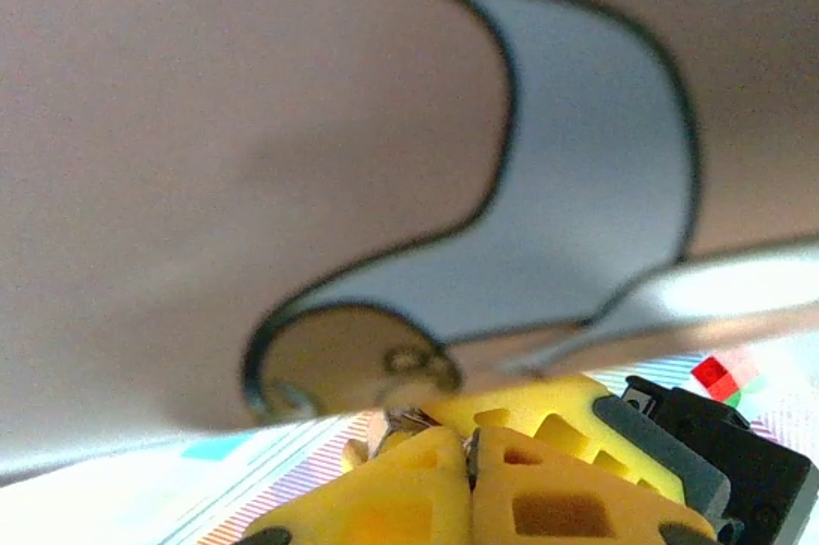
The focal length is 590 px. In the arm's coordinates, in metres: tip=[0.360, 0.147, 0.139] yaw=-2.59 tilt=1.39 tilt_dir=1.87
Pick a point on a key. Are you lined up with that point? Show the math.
Key: pixel (470, 460)
Spot straight below the gripper: right of the image
Gap right in the image ≈ -0.006 m
Gap up in the image ≈ 0.014 m
Image right, in the arm's axes = (cos(yaw), sin(yaw)) = (cos(-2.59), sin(-2.59)) = (-0.852, -0.524)
Image up, in the arm's axes = (-sin(yaw), cos(yaw)) = (0.524, -0.852)
Move = gap right × image right + gap up × image up = -0.006 × (-0.852, -0.524) + 0.014 × (0.524, -0.852) = (0.012, -0.009) m
Target = tip + move = (0.360, 0.147) + (0.012, -0.009) = (0.372, 0.138) m
Length of the move = √(0.012² + (-0.009)²) = 0.015 m
Lined up (within 0.02 m)? 0.015 < 0.02, so yes
